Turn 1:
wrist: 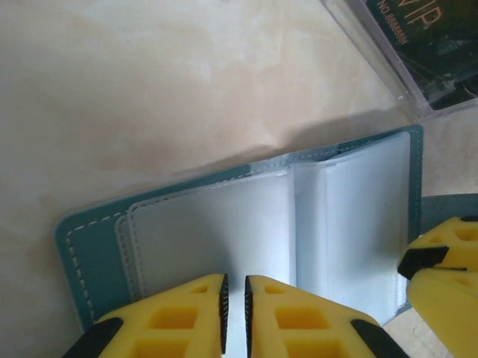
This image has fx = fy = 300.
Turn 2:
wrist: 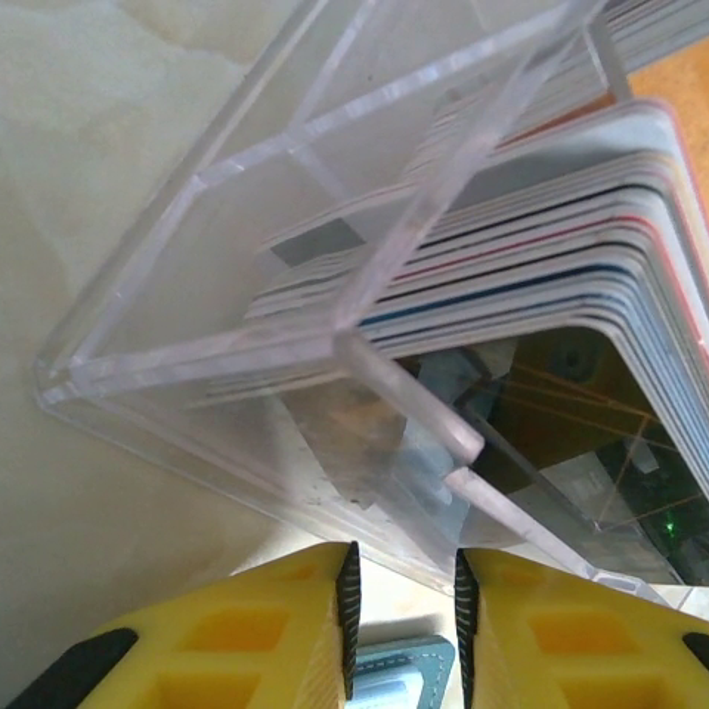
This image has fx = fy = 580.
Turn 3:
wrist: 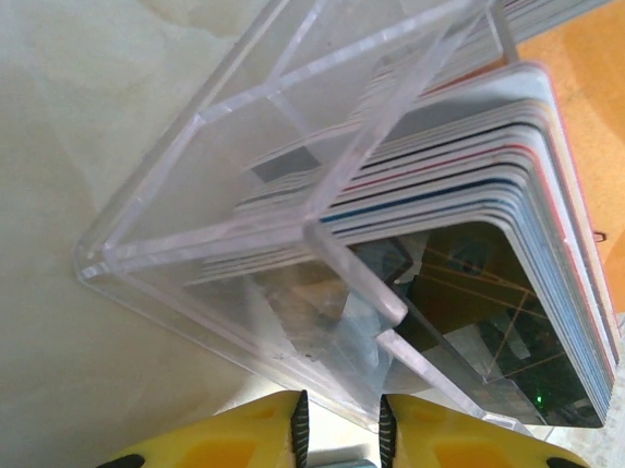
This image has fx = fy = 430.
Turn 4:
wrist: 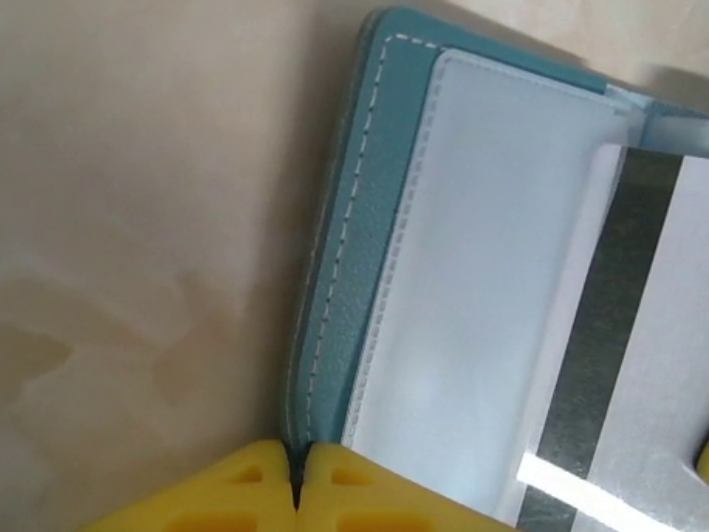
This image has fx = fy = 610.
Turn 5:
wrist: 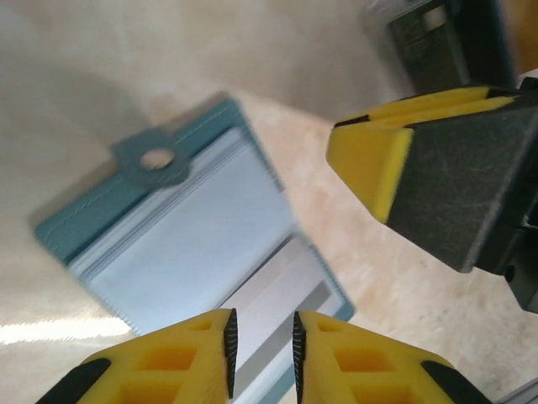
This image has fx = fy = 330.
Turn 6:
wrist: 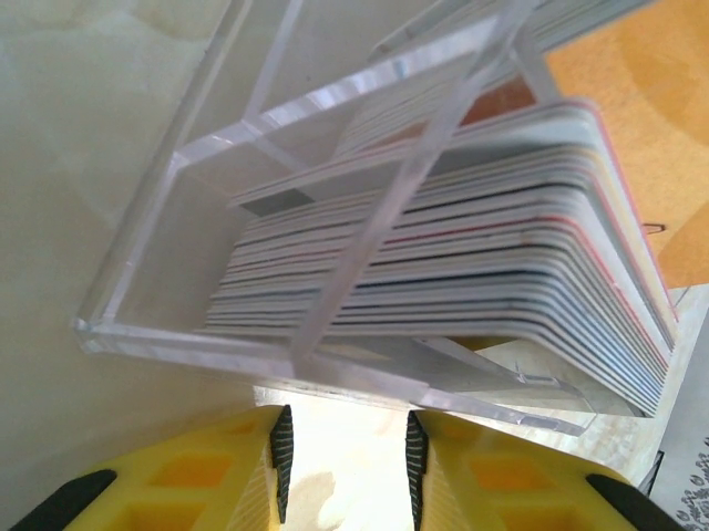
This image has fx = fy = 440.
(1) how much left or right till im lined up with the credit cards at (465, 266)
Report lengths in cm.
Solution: right: 1.2 cm
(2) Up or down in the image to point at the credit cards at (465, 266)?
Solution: up
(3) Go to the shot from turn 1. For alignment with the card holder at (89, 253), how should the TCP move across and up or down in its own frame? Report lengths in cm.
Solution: left: 3.7 cm and up: 2.4 cm
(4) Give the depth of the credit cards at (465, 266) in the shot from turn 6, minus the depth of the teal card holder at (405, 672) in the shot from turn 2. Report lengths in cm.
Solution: -7.4 cm
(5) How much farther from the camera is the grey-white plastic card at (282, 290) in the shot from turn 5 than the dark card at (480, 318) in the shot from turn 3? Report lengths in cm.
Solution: 13.5 cm
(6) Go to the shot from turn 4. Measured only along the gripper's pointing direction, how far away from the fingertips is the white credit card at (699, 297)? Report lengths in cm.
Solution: 3.7 cm
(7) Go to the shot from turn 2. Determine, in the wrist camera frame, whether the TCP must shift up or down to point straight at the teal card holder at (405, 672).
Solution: down
